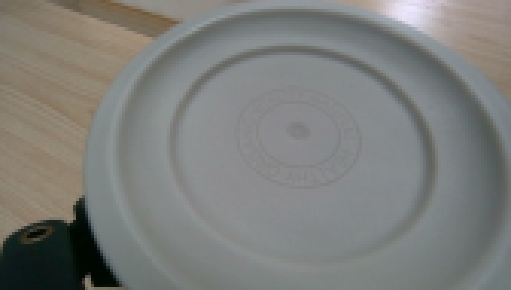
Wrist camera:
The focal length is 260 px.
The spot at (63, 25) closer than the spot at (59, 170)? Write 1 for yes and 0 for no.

0

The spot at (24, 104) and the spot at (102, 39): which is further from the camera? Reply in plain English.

I'd go with the spot at (102, 39).

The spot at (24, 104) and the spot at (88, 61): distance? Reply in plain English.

That's roughly 5.7 cm.

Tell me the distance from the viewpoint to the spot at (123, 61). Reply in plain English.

It's about 22.0 cm away.

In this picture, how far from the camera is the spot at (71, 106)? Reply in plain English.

Roughly 19.0 cm from the viewpoint.

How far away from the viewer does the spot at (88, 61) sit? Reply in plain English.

I'd say 21.9 cm.

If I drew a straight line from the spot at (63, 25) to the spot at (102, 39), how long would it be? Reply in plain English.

Approximately 4.9 cm.

